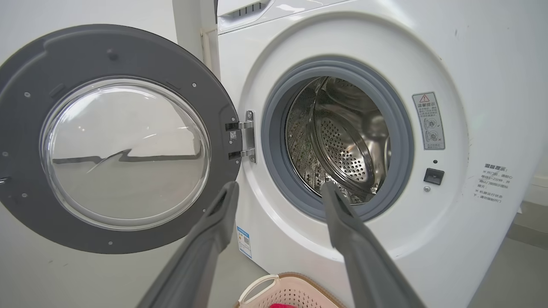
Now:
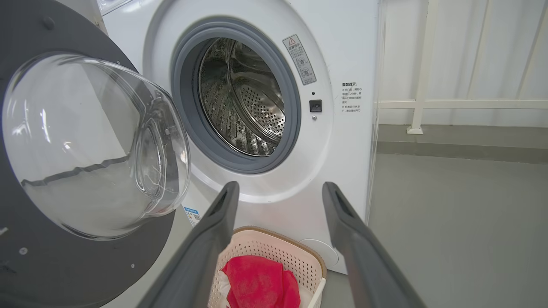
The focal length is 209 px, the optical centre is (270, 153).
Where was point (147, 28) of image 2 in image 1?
[259, 53]
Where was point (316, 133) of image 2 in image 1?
[423, 206]
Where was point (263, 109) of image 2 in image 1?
[339, 146]
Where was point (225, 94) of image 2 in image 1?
[304, 123]
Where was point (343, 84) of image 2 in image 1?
[486, 166]
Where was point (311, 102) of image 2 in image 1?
[428, 170]
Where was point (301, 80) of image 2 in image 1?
[423, 142]
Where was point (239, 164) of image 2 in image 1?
[310, 205]
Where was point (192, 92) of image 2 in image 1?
[281, 120]
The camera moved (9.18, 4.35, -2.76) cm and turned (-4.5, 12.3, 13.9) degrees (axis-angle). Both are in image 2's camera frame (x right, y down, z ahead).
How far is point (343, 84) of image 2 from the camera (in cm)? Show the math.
Same point in image 1: (486, 166)
Lens distortion: too large to triangulate
Depth: about 32.7 cm
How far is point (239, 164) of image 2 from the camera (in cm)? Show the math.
Same point in image 1: (310, 205)
Lens distortion: small
Corrected for the turn = (310, 205) rotated by (4.5, -12.3, -13.9) degrees = (274, 182)
Parallax in x = 274 - 239 = 35 px
Pixels from centre = 274 - 270 = 4 px
Depth = (focal length * move right - pixels from centre * move ahead) / parallax = (209 * 9.18 - 4 * (-2.76)) / 35 = (1918.62 - (-11.04)) / 35 = 1929.66 / 35 = 55.1 cm
